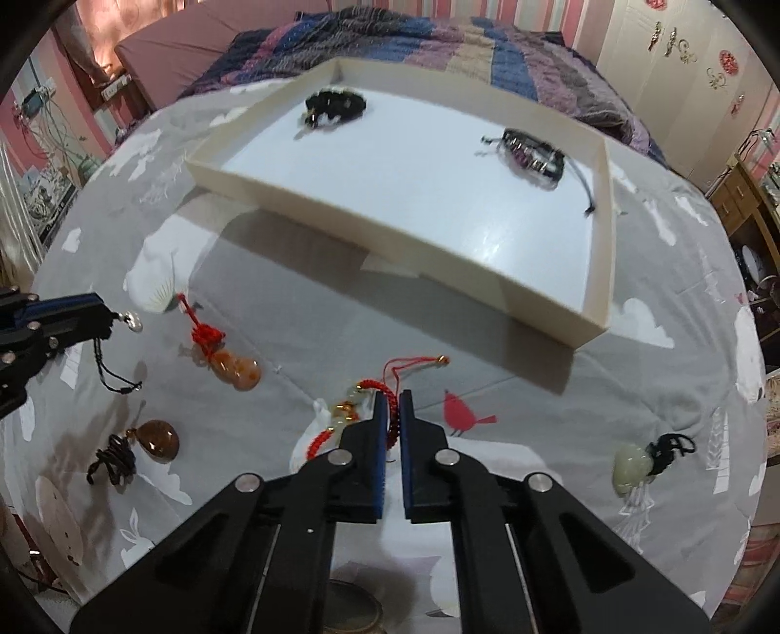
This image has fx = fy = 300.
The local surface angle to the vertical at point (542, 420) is 90 degrees.
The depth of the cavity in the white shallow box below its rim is 3.2 centimetres.
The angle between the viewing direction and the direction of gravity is 23 degrees.
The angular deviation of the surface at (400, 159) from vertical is 90 degrees.
